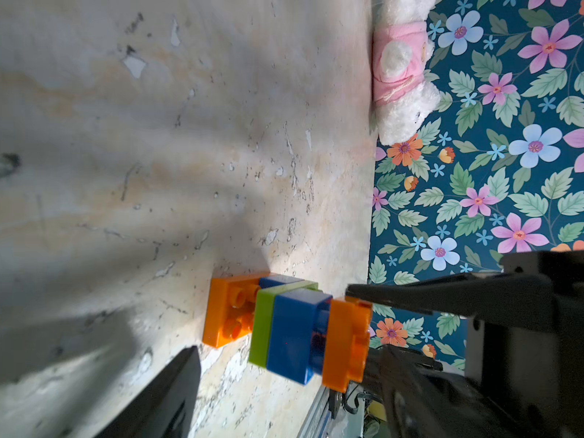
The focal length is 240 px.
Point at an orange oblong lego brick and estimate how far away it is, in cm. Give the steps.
Position in the image: (350, 311)
Edge pixels: (326, 342), (368, 347)
Span in pixels = sqrt((368 - 326)**2 + (347 - 342)**2) = 42 px
True span ~ 1.8 cm
Depth = focal length * true span / span in pixels = 240 * 1.8 / 42 = 10.3 cm
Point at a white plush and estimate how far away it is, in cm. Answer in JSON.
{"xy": [401, 114], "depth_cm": 48.4}
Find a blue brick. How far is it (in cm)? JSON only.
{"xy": [302, 306], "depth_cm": 10.7}
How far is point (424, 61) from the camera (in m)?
0.478
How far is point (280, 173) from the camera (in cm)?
18.6
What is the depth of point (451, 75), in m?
0.610
